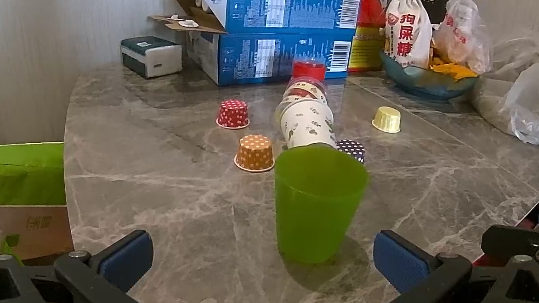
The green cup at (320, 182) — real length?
~10.0 cm.
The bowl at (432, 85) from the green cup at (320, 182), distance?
~49.4 cm.
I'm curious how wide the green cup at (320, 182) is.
~6.3 cm.
